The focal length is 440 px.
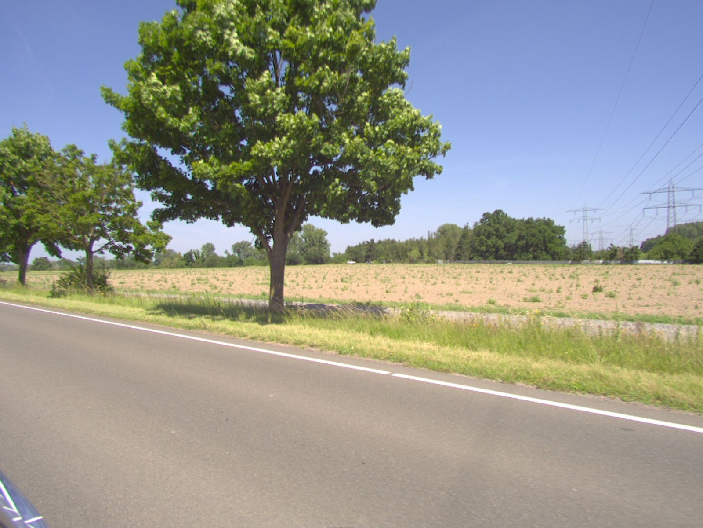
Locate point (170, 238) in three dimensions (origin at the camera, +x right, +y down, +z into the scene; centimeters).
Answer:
(-1134, -155, 2727)

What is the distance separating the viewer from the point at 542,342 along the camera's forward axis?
7384mm

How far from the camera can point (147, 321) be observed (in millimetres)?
12823

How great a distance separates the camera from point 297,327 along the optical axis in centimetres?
1074

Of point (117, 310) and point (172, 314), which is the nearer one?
point (172, 314)

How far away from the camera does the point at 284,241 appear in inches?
534

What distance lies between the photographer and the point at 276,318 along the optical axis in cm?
1157

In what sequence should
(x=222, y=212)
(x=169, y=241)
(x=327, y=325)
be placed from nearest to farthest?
(x=327, y=325)
(x=222, y=212)
(x=169, y=241)

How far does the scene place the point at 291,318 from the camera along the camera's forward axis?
11.7m

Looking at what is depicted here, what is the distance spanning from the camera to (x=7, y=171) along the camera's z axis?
31.9 meters

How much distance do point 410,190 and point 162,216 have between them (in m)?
8.15

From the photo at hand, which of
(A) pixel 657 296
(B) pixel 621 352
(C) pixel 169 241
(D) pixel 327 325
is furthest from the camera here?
(C) pixel 169 241

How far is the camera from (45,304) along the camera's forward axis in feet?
66.7

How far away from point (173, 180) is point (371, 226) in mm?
6947

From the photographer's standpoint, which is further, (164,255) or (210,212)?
(164,255)

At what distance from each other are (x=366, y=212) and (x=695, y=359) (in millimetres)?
9601

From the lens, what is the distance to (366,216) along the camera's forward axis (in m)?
15.4

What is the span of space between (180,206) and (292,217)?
3.81 meters

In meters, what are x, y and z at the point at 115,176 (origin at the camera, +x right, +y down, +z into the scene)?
(-12.32, -4.42, 22.68)

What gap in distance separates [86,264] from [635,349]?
25.7 m

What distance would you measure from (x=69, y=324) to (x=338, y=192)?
8.64 meters

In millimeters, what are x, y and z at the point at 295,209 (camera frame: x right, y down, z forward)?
(-1837, -1730, 14231)

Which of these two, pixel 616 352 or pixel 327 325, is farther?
pixel 327 325
